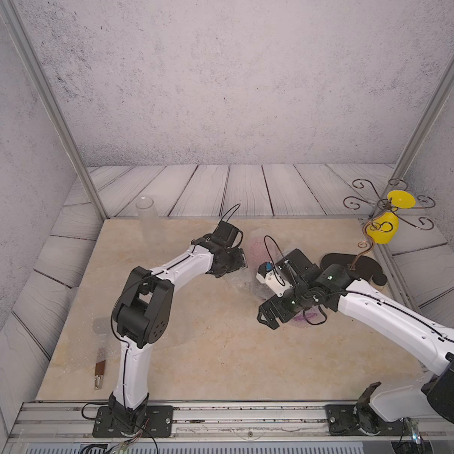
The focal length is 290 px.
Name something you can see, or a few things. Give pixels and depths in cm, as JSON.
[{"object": "clear glass vase", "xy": [148, 215], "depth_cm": 102.4}, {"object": "yellow plastic wine glass", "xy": [382, 230], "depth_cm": 74.7}, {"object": "black wire glass stand", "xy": [384, 213], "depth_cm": 84.2}]
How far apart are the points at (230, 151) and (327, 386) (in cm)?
81.8
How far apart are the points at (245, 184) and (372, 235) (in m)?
0.502
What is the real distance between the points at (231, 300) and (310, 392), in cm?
35.4
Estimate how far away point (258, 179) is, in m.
1.130
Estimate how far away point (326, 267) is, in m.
1.048
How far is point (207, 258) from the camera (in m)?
0.689
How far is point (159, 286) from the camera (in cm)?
53.5
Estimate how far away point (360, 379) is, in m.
0.817
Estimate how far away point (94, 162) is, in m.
1.066
